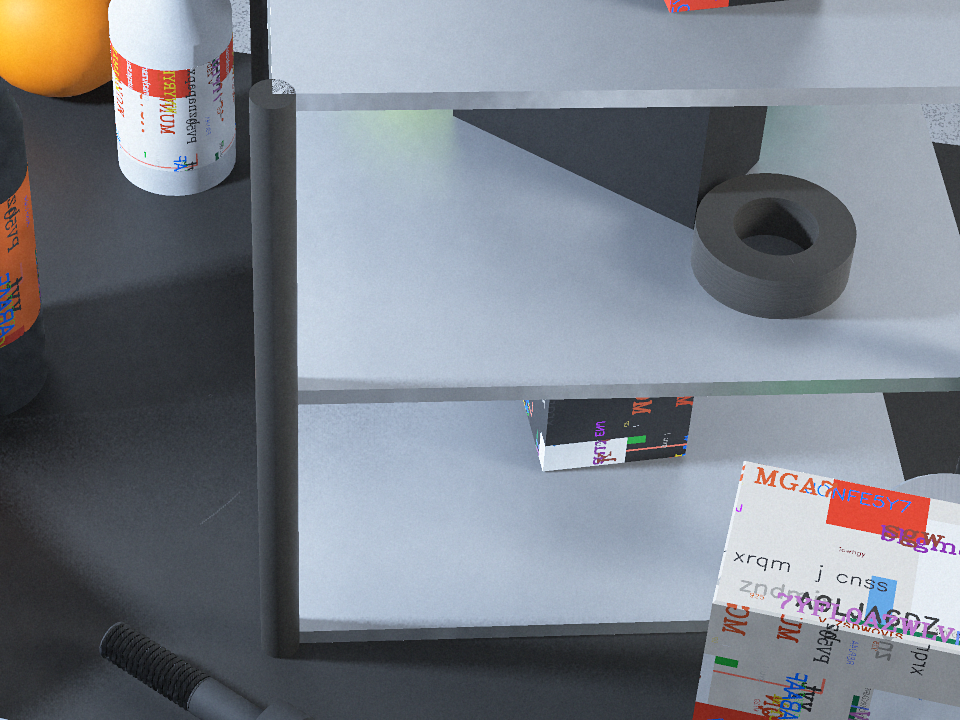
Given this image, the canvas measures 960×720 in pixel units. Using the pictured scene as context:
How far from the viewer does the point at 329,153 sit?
1.014 m

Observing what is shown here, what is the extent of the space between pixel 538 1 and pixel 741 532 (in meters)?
0.197

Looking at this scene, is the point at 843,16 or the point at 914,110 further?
the point at 914,110

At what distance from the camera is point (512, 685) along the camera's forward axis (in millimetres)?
1014

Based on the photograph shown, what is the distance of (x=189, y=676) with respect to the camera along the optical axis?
0.982 m

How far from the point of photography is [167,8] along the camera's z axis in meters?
1.140

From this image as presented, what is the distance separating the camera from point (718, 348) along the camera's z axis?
0.948 meters

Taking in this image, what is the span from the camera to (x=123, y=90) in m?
1.173

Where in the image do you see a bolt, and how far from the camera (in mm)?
(184,680), 981 mm

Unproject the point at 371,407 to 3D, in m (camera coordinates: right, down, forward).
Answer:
(-0.046, 0.020, 1.106)

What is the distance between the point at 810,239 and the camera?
0.980m

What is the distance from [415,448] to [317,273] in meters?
0.146

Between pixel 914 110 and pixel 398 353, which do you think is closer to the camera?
pixel 398 353

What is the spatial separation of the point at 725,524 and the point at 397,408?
0.487 ft

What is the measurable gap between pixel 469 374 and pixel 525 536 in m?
0.145

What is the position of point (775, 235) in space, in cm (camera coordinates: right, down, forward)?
(11.2, -4.7, 99.2)

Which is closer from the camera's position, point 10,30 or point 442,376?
point 442,376

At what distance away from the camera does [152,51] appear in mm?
1146
